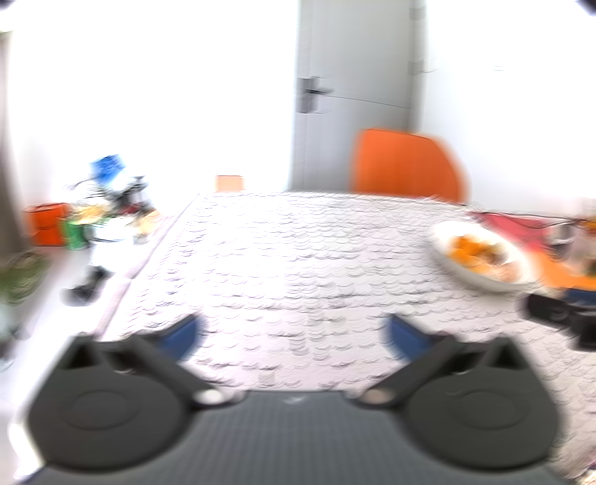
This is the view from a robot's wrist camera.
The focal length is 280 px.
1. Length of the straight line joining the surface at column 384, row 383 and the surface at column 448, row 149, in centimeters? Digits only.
166.5
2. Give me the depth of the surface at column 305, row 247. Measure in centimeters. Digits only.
41.3
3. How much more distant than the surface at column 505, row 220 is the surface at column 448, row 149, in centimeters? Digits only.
72.1
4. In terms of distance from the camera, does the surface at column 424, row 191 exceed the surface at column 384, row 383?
yes
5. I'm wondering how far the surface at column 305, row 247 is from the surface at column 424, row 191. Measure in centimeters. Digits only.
72.6
